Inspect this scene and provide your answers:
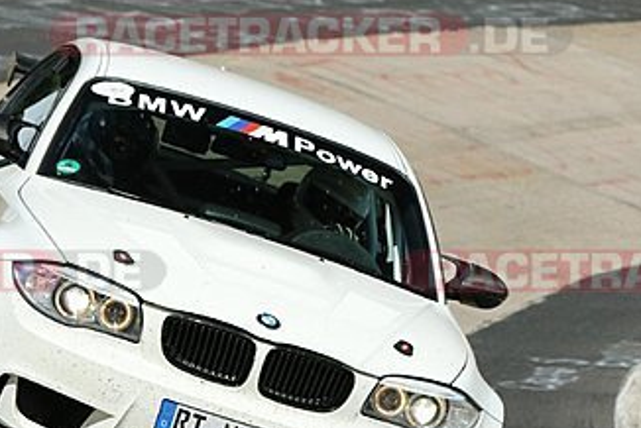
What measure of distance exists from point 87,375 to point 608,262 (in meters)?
18.2

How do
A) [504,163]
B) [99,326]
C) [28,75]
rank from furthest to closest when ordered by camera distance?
[504,163] → [28,75] → [99,326]

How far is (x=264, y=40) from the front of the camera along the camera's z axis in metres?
40.9

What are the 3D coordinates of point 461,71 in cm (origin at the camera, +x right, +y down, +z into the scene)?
(119, -121, 4148)

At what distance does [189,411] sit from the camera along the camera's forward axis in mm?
16597

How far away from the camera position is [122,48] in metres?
20.8

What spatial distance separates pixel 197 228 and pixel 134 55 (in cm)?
241

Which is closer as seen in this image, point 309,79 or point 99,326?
point 99,326

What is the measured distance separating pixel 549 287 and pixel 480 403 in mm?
15512

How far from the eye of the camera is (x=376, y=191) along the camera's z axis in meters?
19.8

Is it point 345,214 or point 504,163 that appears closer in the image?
point 345,214

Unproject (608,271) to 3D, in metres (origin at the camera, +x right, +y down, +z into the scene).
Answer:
(2.02, 0.41, 34.26)

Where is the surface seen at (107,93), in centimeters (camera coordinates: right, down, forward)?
(-86, -49, 1972)

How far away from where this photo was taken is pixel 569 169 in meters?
38.2

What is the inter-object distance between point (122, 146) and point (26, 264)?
2077 mm

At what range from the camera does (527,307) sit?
3189 cm

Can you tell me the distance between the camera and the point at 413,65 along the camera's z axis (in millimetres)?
41197

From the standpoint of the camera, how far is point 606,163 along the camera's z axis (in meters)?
39.0

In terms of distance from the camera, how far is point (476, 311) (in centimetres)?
3148

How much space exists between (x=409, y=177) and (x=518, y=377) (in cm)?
806

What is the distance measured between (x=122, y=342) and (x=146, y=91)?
312 centimetres

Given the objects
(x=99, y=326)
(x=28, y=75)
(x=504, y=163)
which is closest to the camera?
(x=99, y=326)
